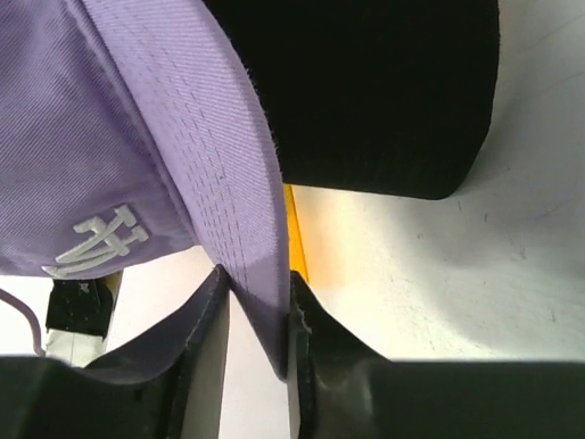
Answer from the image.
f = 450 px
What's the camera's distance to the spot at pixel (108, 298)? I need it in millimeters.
The depth is 421 millimeters.

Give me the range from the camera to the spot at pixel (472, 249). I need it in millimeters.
That's 187 millimeters.

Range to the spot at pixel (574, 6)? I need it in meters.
Depth: 0.117 meters.

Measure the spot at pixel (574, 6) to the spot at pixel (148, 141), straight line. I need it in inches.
Somewhere around 4.9 inches.

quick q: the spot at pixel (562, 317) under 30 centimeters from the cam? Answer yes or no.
yes

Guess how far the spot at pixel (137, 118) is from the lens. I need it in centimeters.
About 13.4 centimeters from the camera.

